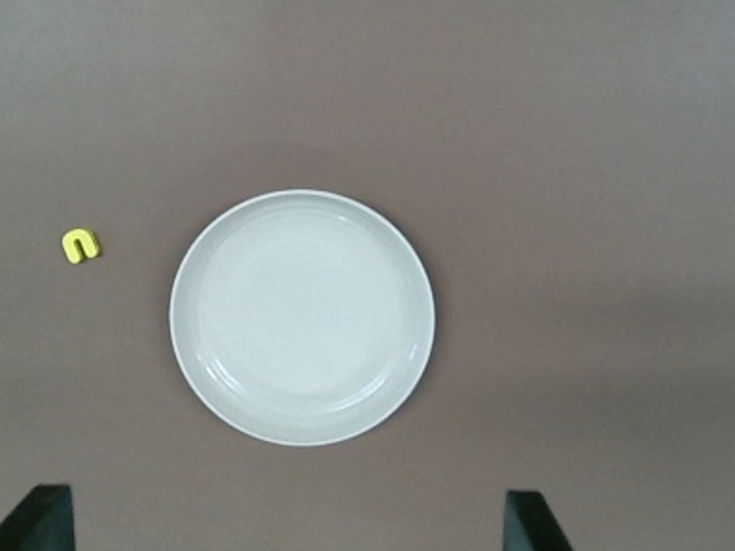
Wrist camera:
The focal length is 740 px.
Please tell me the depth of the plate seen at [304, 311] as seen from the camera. Roughly 56.7 centimetres.
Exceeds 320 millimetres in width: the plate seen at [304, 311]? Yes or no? No
